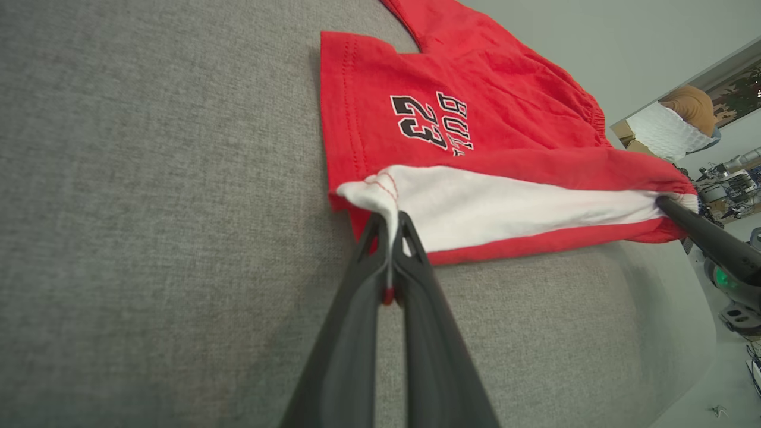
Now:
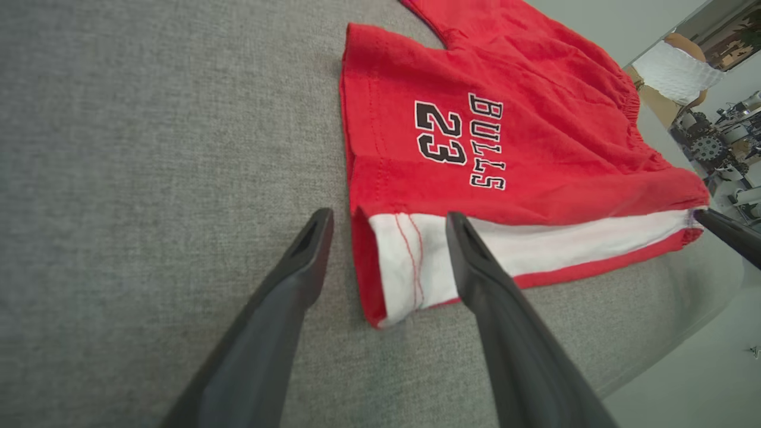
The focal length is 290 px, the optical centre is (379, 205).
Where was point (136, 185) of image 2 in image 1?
[126, 286]
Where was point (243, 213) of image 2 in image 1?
[240, 316]
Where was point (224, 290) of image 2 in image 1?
[211, 410]
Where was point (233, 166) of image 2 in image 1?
[234, 260]
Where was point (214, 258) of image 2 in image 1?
[203, 372]
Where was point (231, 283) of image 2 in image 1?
[219, 400]
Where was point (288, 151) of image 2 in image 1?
[294, 240]
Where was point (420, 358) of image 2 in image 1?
out of view
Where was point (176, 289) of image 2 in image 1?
[159, 409]
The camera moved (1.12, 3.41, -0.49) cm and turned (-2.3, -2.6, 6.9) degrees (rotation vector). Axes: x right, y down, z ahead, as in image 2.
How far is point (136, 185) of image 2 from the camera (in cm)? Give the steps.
Match in image 1: (126, 286)
Lens distortion: too large to triangulate
Depth: about 8.8 cm
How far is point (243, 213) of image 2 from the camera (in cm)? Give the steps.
Match in image 1: (240, 316)
Lens distortion: small
With the camera's turn undone = (240, 316) rotated by (2.3, 2.6, -6.9) degrees = (271, 315)
Shift in y = 315 - 213 = 102 px
Pixels from centre = 315 - 205 = 110 px
Depth = (focal length * move down - pixels from centre * move ahead) / shift = (290 * 3.41 - 110 * (-0.49)) / 102 = (988.9 - (-53.9)) / 102 = 1042.8 / 102 = 10.2 cm
